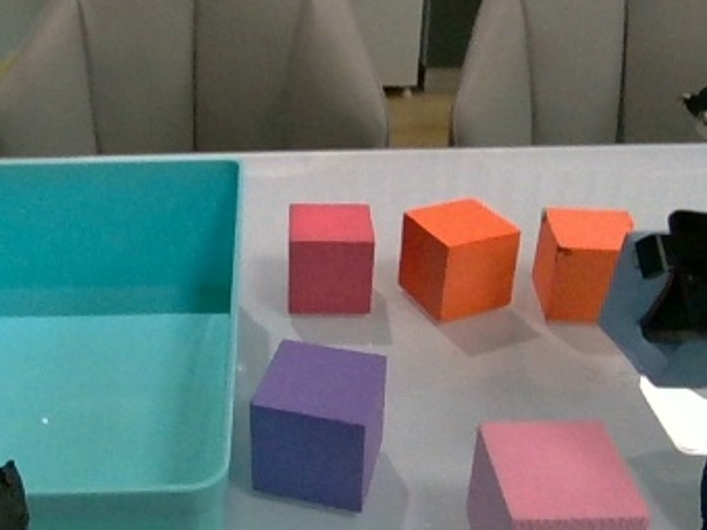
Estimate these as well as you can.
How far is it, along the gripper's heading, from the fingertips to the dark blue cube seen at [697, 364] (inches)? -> Approx. 9.5 in
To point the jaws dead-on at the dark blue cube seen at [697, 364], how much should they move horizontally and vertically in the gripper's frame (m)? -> Right 0.196 m, down 0.161 m
